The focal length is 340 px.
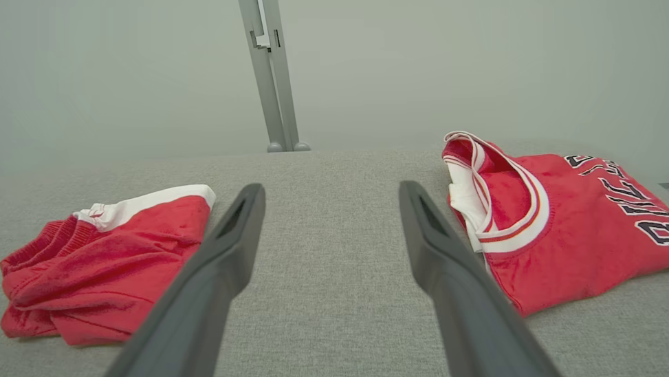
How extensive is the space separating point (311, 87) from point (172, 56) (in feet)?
1.05

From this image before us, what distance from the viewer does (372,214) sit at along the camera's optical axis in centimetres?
36.3

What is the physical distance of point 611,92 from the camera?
69.9 centimetres

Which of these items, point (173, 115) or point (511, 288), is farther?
point (173, 115)

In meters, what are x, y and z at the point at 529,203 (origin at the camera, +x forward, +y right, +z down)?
(0.314, 0.176, 0.013)

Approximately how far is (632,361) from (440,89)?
1.919 feet

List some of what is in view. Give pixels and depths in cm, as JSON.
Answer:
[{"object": "folded red garment", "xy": [99, 263], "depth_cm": 26.9}]

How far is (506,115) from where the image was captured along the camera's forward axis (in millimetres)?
741

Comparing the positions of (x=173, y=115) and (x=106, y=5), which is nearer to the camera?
(x=106, y=5)

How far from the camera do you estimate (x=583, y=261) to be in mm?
273

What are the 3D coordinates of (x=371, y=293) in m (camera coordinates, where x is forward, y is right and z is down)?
(0.283, 0.030, 0.085)

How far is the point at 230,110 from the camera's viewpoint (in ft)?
2.58

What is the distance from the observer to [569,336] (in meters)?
0.24

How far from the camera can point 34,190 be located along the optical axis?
1.574ft

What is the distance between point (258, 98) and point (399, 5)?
35.8 cm

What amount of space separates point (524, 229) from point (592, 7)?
1.936 feet

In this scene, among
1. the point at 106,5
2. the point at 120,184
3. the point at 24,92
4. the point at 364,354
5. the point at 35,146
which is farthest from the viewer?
the point at 35,146

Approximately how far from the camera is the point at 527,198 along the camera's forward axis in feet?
1.04
